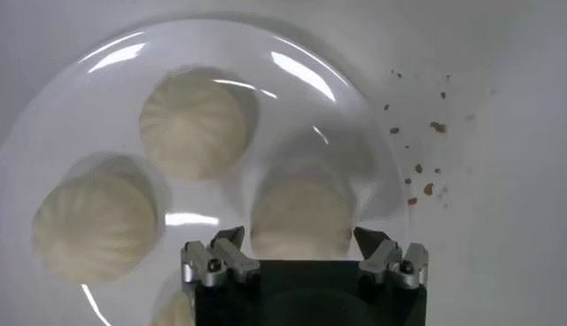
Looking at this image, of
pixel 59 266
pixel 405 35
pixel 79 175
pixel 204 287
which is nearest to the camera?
pixel 204 287

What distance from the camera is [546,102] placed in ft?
0.870

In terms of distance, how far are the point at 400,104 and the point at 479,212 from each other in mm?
122

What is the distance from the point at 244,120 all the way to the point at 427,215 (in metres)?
0.181

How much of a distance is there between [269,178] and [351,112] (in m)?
0.087

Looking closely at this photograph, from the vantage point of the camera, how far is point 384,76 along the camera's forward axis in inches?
10.15

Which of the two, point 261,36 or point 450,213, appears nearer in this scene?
point 261,36

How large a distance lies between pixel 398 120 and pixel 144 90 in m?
0.216

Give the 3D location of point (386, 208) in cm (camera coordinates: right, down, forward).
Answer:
(8.4, 3.7, 24.5)

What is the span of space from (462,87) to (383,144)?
0.324 ft

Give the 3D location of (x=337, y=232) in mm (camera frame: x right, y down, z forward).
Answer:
(40, 54, 230)

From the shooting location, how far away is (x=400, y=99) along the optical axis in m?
0.258

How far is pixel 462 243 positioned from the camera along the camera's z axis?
0.853 ft

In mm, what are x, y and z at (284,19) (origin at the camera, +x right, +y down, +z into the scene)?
(-2, -127, 253)

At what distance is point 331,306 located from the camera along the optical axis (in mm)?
121

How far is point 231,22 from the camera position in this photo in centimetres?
22.9

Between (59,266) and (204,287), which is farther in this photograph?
(59,266)

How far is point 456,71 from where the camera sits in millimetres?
261

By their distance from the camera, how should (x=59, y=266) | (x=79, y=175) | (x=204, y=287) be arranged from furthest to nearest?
(x=79, y=175) > (x=59, y=266) > (x=204, y=287)

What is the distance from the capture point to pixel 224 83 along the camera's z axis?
9.30 inches

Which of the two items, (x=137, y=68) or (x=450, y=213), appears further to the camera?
(x=450, y=213)

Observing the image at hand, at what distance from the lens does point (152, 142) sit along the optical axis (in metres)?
0.225

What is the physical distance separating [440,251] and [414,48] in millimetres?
184
